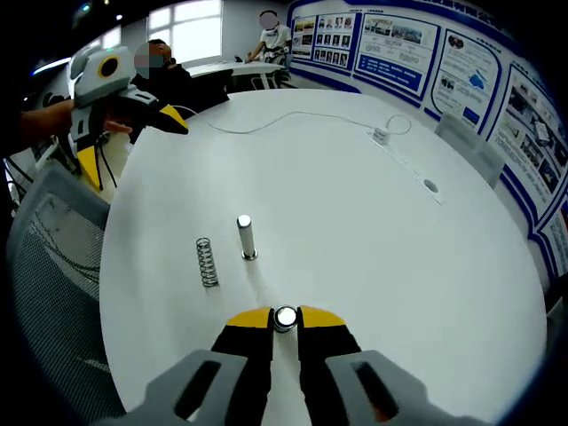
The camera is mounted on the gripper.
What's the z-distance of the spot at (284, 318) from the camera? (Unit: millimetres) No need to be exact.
113
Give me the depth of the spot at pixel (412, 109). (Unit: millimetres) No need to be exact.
1521
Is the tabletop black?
No, the tabletop is white.
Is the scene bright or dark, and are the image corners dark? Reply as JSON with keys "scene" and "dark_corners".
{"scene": "bright", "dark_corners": true}
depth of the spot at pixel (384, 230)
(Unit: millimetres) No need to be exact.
227
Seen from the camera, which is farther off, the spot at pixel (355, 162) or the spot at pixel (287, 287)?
spot at pixel (355, 162)
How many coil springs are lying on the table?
One
